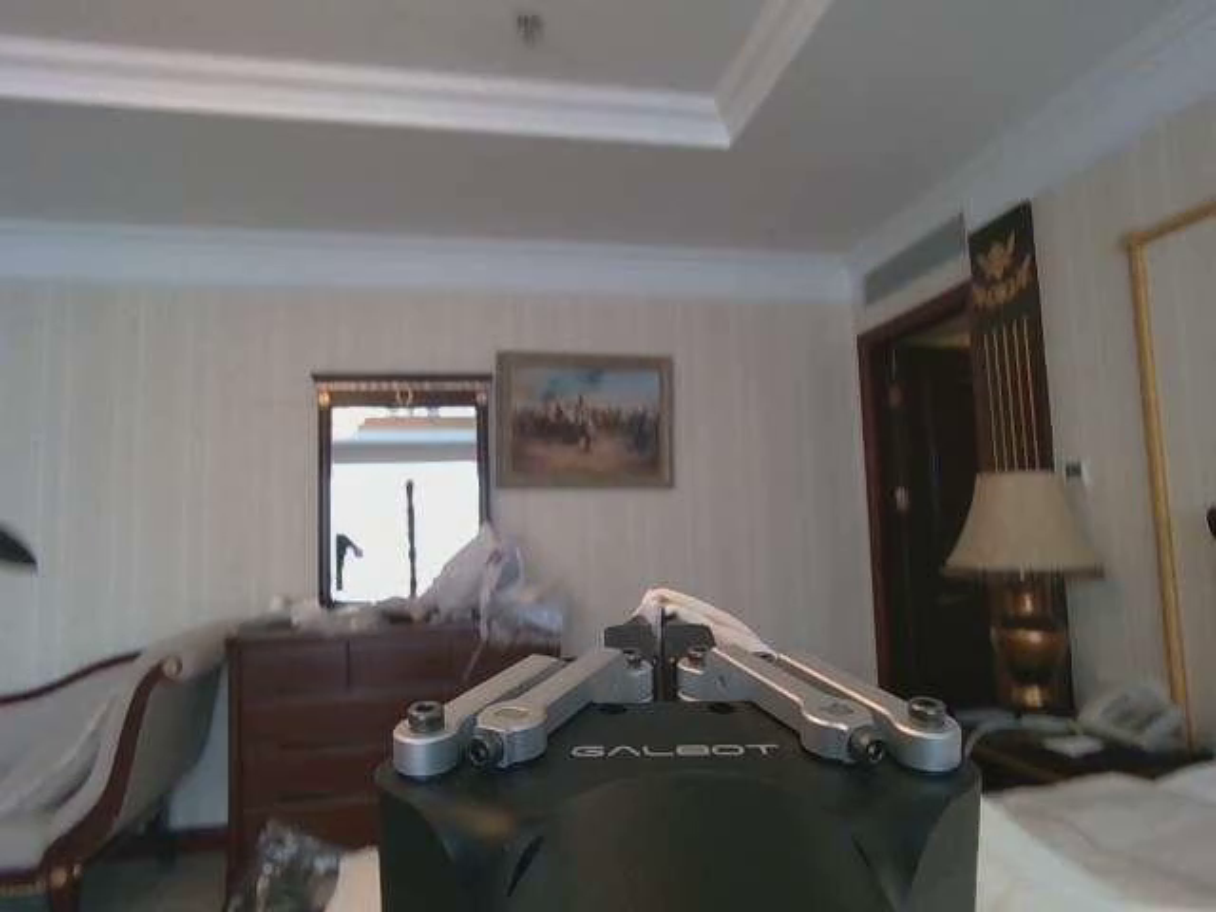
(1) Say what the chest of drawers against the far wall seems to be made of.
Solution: It seems to be made of dark reddish-brown wood.
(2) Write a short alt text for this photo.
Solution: A robot gripper points into a room with pale striped walls, wooden furniture, a framed picture and a table lamp.
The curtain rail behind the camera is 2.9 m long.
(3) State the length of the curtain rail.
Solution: 2.9 m
(4) In this picture, how far from the camera is the gilt-framed painting at pixel (584, 420)?
Solution: ~3.36 m.
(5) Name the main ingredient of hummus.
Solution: Chickpeas
(6) Determine whether the gilt-framed painting at pixel (584, 420) is narrower than 2 m. Yes or no?
Solution: Yes.
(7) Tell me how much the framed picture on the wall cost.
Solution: I can't tell its price from a photo.
